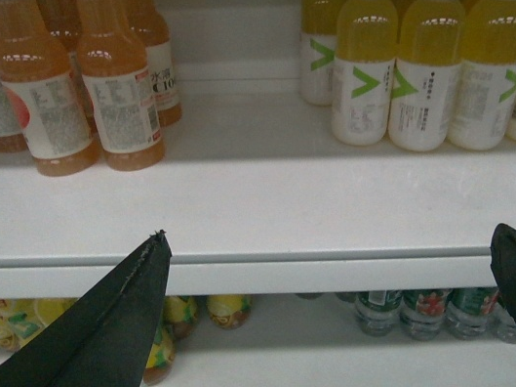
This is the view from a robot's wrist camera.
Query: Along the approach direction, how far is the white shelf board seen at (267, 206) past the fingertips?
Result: Roughly 0.236m
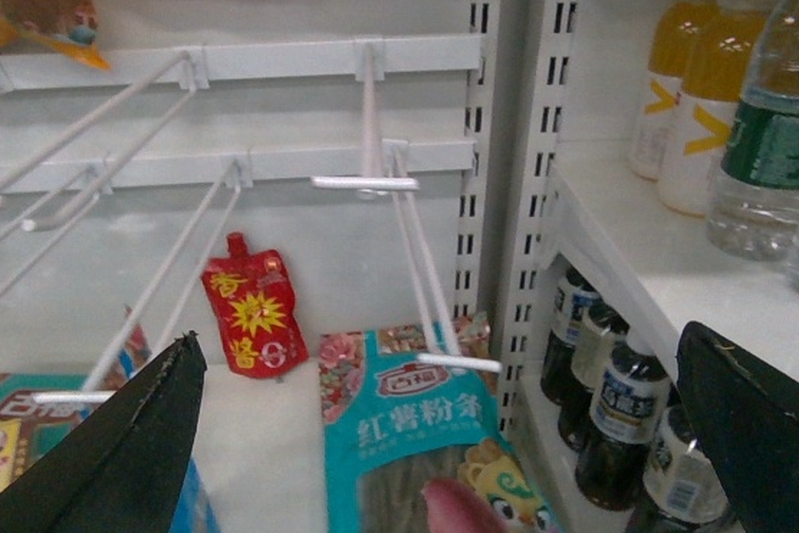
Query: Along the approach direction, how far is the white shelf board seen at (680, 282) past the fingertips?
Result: Roughly 0.257m
